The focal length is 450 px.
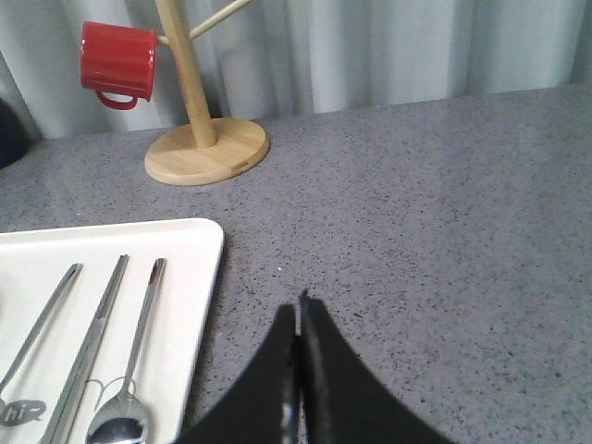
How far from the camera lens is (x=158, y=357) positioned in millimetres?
320

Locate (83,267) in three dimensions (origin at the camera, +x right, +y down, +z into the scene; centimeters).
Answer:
(-18.5, 5.0, 40.6)

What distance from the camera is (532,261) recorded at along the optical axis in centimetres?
35.5

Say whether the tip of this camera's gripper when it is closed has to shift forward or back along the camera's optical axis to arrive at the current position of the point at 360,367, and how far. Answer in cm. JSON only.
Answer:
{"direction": "back", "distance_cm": 3.5}

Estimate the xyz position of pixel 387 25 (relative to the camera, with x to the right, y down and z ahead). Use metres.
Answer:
(0.115, -0.228, 0.562)

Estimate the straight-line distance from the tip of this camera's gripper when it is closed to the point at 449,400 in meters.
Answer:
0.196

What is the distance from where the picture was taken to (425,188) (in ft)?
1.468

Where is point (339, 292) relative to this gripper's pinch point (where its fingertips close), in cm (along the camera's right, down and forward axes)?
(3.2, 3.1, 23.3)

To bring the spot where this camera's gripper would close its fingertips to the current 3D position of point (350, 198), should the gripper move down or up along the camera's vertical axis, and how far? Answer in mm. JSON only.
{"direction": "up", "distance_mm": 45}

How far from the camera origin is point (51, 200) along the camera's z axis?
0.507m

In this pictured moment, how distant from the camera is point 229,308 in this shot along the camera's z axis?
35.0 centimetres

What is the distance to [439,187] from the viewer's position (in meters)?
0.446

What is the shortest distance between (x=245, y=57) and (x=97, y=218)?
0.886ft

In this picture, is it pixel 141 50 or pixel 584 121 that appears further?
pixel 584 121

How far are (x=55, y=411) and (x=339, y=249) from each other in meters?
0.235

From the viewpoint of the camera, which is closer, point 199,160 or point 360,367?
point 360,367

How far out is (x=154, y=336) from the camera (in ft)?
1.102

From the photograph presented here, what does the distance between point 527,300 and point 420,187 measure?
6.20 inches

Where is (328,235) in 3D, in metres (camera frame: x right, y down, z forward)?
(0.032, 0.022, 0.407)

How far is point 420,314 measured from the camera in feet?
1.065

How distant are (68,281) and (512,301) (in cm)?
35.2

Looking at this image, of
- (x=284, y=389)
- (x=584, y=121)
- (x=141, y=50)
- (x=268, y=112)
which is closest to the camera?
(x=284, y=389)

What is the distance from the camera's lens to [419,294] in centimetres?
34.0

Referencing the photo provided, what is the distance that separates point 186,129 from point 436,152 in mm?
311

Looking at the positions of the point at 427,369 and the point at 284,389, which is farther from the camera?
the point at 427,369

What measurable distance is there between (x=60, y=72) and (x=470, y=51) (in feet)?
1.753

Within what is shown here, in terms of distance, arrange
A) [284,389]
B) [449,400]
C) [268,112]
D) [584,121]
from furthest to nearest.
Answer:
1. [268,112]
2. [584,121]
3. [449,400]
4. [284,389]
